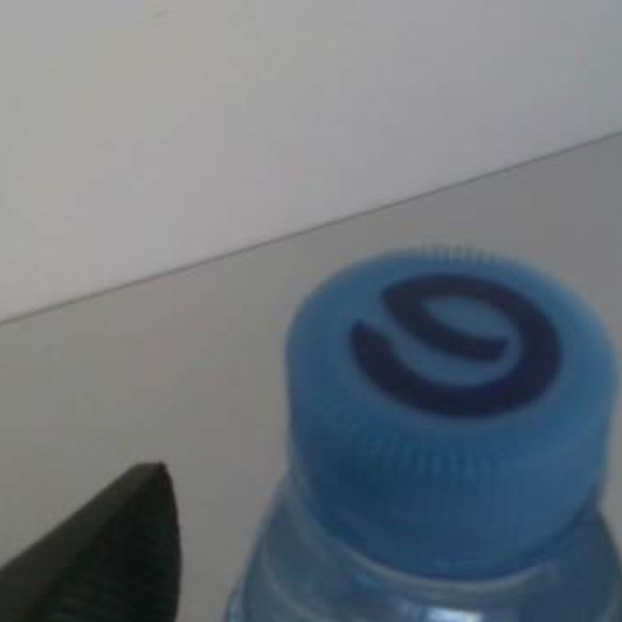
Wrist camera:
Getting the TCP in line with the bottle takes 0.9cm to the right and 8.4cm down.
To be level with the bottle, the gripper must still advance 11.2cm.
